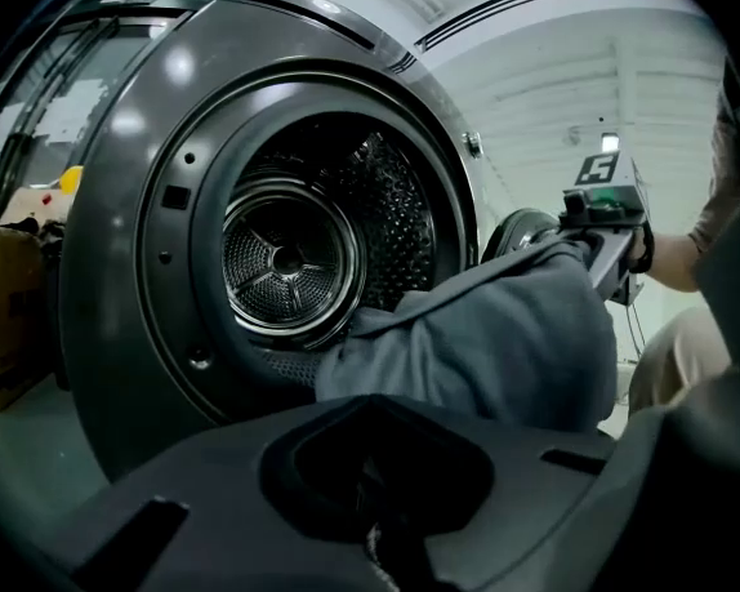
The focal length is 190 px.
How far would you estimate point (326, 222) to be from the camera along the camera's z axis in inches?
25.89

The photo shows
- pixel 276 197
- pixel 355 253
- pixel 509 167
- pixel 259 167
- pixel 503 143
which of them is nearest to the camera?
pixel 259 167

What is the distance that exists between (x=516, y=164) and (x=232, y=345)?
3.642 meters

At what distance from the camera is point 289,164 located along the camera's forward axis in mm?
491

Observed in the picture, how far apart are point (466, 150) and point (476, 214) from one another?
13.6 centimetres

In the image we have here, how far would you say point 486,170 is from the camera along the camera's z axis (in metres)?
2.419

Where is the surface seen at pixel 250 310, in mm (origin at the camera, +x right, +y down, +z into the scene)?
(-362, 42, 535)

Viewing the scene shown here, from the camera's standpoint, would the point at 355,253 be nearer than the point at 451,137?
No

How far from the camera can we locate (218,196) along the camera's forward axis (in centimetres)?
11.0

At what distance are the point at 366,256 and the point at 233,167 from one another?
57.5cm

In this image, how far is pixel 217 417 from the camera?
0.366 feet

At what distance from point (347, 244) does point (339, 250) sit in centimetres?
3.7

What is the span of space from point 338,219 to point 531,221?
57.7 cm

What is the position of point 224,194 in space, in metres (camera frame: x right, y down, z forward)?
(-0.104, -0.074, 0.112)

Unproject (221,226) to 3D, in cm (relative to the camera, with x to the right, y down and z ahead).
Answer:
(-10.6, -5.1, 11.5)

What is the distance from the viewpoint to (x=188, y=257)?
0.337 feet

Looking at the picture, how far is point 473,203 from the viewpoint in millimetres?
331

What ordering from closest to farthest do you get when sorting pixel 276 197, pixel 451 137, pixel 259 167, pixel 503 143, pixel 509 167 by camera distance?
pixel 451 137 → pixel 259 167 → pixel 276 197 → pixel 503 143 → pixel 509 167

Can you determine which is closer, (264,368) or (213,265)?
(213,265)

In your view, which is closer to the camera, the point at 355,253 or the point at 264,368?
the point at 264,368

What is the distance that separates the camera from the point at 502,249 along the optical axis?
0.334 meters

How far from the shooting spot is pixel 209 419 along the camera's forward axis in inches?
4.09

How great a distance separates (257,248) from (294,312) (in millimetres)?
237
